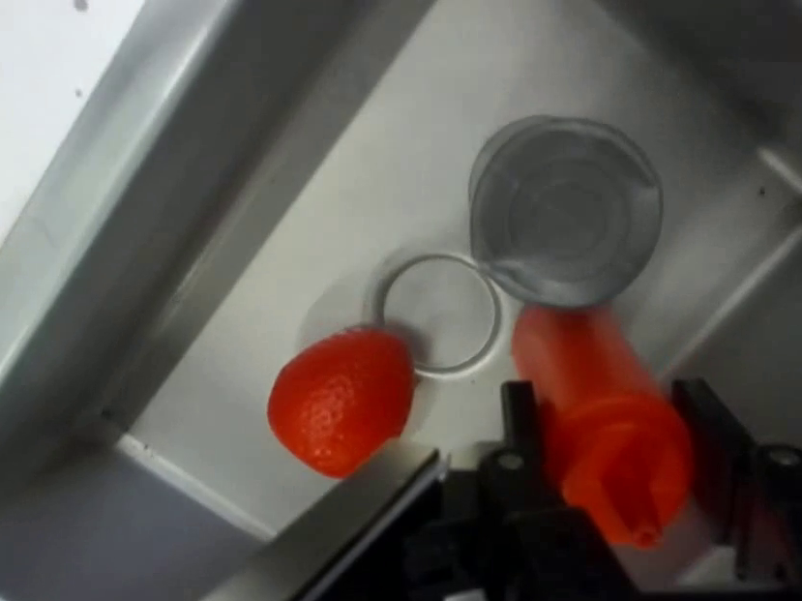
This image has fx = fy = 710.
Q1. If this photo were rotated a quarter turn clockwise, would the rounded red toy fruit @ x=344, y=402 end up above or below the small orange-red toy sauce bottle @ x=604, y=415? Return JSON.
A1. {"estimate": "above"}

Q2. With image x growing to the right, if the target is the small orange-red toy sauce bottle @ x=604, y=415 and the gripper is at the rounded red toy fruit @ x=344, y=402, is the error (target x minus gripper x) negative or positive? Return JSON.
A2. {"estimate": "positive"}

Q3. Suppose the image is mirrored across its vertical midline. Is the dark grey cylindrical container @ x=566, y=217 then left or right of centre? Return JSON.
A3. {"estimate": "left"}

